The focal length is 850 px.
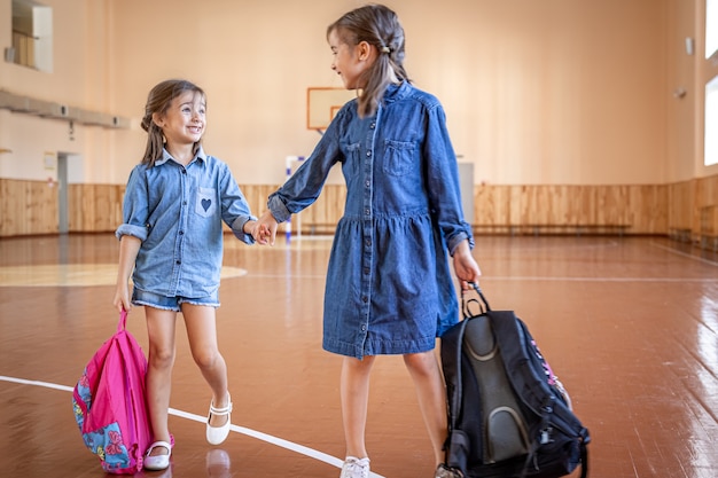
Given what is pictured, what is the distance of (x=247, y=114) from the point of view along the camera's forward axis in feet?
72.7

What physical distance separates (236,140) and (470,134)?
6105 mm

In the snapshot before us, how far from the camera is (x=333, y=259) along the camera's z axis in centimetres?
248

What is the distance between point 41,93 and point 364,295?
61.8 ft

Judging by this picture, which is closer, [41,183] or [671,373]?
[671,373]

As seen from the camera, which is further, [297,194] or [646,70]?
[646,70]

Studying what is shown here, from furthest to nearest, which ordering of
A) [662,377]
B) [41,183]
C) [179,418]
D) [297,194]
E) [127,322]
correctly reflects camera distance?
[41,183] > [127,322] > [662,377] > [179,418] > [297,194]

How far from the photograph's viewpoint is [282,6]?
22016mm

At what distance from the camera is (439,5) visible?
2148 cm

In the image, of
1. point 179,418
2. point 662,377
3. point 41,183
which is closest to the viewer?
point 179,418

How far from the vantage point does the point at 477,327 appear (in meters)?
2.34

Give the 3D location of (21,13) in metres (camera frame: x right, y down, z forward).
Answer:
(-7.87, -5.27, 19.73)

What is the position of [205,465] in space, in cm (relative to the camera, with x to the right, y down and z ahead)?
(-50, 75, 279)

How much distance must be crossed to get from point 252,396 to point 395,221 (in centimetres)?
171

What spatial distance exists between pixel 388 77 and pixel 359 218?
417mm

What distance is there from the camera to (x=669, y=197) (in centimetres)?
2052

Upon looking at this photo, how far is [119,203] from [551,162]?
11381 millimetres

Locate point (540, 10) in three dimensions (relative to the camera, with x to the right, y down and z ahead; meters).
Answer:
(4.54, -5.70, 21.16)

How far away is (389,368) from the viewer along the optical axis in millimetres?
4508

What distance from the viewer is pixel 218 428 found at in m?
3.01

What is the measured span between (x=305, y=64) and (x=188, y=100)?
63.7 ft

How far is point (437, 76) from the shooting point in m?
21.5

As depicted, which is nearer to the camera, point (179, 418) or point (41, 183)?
point (179, 418)
